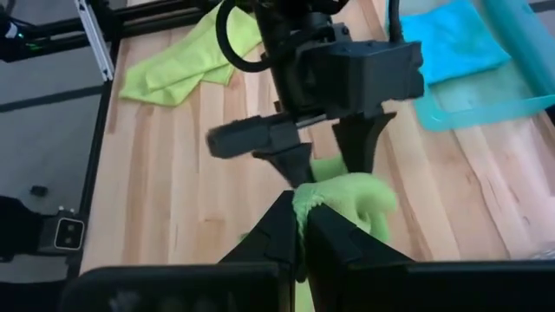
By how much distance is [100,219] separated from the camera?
1.474 ft

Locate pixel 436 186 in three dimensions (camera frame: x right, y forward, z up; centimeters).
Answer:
(22.6, 39.5, -4.5)

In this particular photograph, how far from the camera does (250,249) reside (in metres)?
0.062

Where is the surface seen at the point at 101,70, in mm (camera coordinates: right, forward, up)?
(-354, 566, 170)

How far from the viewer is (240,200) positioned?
42.9 cm

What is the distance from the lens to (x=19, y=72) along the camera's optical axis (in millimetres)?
1839

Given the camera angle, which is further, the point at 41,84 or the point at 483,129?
the point at 41,84

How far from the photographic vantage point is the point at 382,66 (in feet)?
0.541

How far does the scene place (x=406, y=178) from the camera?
0.405 metres

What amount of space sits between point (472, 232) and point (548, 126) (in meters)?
0.201

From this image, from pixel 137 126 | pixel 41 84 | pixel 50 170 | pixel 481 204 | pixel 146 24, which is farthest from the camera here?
pixel 41 84

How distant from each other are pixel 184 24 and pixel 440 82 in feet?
1.672

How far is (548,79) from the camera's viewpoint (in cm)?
39.3

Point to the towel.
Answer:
(320,192)

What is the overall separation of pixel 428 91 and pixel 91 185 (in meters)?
0.564

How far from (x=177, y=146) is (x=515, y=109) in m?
0.522

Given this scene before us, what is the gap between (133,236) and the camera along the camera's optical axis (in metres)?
0.431

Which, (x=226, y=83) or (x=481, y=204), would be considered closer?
(x=481, y=204)
